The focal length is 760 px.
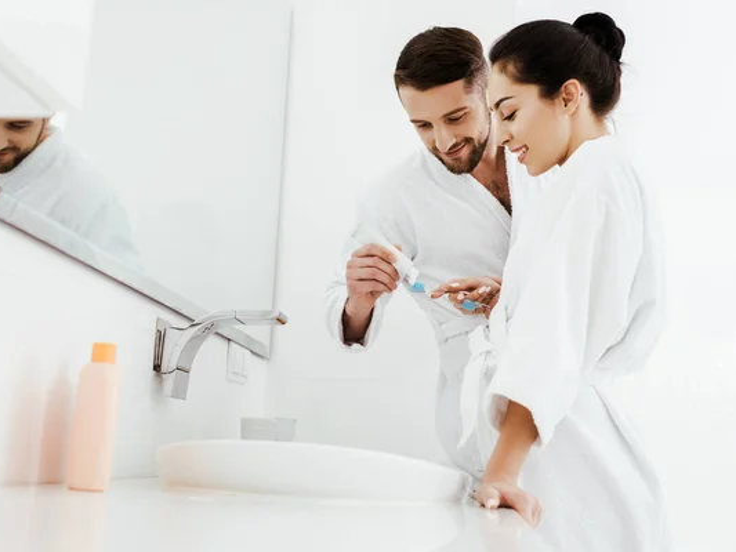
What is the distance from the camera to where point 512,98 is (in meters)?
1.62

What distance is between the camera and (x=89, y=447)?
836mm

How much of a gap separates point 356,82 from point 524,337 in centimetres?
118

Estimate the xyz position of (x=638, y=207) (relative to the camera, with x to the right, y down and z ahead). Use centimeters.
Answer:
(44, -11, 125)

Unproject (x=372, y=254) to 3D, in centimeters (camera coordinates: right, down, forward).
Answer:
(1, -5, 185)

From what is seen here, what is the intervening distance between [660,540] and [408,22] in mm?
1445

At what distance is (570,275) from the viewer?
115cm

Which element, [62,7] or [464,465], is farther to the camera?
[464,465]

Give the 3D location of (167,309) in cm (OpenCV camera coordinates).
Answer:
(-33, 6, 125)

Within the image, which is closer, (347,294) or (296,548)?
(296,548)

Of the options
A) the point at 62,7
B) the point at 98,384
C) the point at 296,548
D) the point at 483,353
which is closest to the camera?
the point at 296,548

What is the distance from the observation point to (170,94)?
1.32 m

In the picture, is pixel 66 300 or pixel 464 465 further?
pixel 464 465

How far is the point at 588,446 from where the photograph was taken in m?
1.25

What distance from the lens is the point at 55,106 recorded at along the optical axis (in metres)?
0.69

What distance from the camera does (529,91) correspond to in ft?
5.14

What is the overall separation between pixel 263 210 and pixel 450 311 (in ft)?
1.77

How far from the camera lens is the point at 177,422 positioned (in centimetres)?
131

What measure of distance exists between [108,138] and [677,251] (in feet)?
4.81

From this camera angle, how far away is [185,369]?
1222 mm

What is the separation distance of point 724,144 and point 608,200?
3.20 feet

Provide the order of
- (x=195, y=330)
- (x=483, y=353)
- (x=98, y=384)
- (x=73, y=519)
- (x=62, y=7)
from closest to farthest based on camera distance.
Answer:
(x=73, y=519) → (x=62, y=7) → (x=98, y=384) → (x=195, y=330) → (x=483, y=353)

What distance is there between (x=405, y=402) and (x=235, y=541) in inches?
55.5
